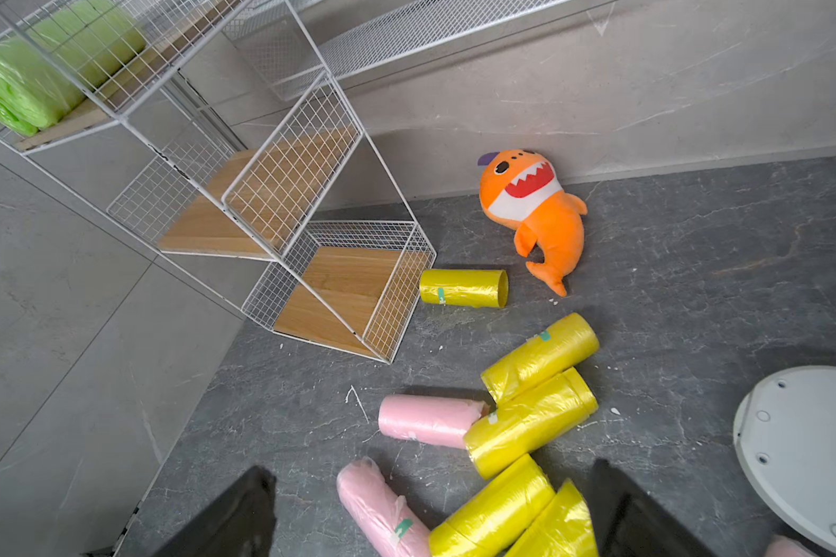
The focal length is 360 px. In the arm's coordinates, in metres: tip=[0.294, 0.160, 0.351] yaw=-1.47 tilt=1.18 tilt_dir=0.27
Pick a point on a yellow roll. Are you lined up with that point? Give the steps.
Yellow roll: pixel (480, 530)
Where the gripper would land if lowered straight down: (570, 556)
Gap right in the picture ≈ -0.080 m
Gap up in the picture ≈ 0.020 m
Picture right, in the arm's axes = (cos(yaw), sin(yaw)) = (cos(-1.47), sin(-1.47)) = (0.101, -0.995)
Picture up, in the arm's axes = (-sin(yaw), cos(yaw)) = (0.995, 0.101)
Move = gap right × picture right + gap up × picture up = -0.080 × (0.101, -0.995) + 0.020 × (0.995, 0.101) = (0.012, 0.082) m
New position = tip + move = (0.294, 0.160) + (0.012, 0.082) = (0.306, 0.242) m
Length of the move = √(0.012² + 0.082²) = 0.083 m
Lined up (within 0.02 m)? 0.083 ≥ 0.02, so no
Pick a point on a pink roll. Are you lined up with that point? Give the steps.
Pink roll: pixel (381, 512)
Where the gripper would land if lowered straight down: (570, 556)
Gap right in the picture ≈ -0.190 m
Gap up in the picture ≈ 0.038 m
Picture right, in the arm's axes = (cos(yaw), sin(yaw)) = (cos(-1.47), sin(-1.47)) = (0.101, -0.995)
Picture up, in the arm's axes = (-sin(yaw), cos(yaw)) = (0.995, 0.101)
Move = gap right × picture right + gap up × picture up = -0.190 × (0.101, -0.995) + 0.038 × (0.995, 0.101) = (0.019, 0.193) m
New position = tip + move = (0.294, 0.160) + (0.019, 0.193) = (0.313, 0.353) m
Length of the move = √(0.019² + 0.193²) = 0.194 m
Lined up (within 0.02 m)? 0.194 ≥ 0.02, so no
